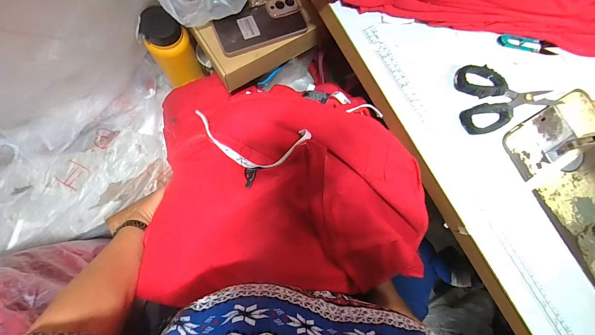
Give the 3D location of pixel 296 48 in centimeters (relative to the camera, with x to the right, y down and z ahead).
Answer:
(-0.1, -23.9, 52.5)

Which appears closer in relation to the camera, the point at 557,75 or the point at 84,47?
the point at 557,75

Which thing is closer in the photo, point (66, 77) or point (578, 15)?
point (578, 15)

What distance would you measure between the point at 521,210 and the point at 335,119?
12.51 inches

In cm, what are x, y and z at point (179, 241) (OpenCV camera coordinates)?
(-16.7, 10.5, 37.1)

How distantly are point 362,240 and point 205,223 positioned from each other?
8.64 inches

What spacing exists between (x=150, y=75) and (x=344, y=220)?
0.603 meters

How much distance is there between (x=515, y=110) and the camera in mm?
382

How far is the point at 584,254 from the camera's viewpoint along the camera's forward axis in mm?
369

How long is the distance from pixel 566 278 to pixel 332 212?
1.109ft

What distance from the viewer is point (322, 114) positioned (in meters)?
0.337

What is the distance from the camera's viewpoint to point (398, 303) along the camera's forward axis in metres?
0.457

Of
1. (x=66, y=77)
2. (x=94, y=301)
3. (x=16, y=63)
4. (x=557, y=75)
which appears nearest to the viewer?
(x=94, y=301)

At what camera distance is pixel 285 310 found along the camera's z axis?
23.7cm

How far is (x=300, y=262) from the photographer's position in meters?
0.349

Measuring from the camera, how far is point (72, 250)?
20.56 inches

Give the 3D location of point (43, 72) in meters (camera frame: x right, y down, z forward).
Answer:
(-0.529, -0.199, 0.547)

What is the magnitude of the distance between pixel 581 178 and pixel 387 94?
0.310 m

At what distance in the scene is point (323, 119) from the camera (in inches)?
13.17

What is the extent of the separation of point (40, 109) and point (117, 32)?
0.967 feet

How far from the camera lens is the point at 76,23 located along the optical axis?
480 millimetres

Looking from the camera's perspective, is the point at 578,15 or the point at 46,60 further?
the point at 46,60

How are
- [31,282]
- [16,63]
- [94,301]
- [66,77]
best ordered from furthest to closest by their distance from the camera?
1. [66,77]
2. [16,63]
3. [31,282]
4. [94,301]
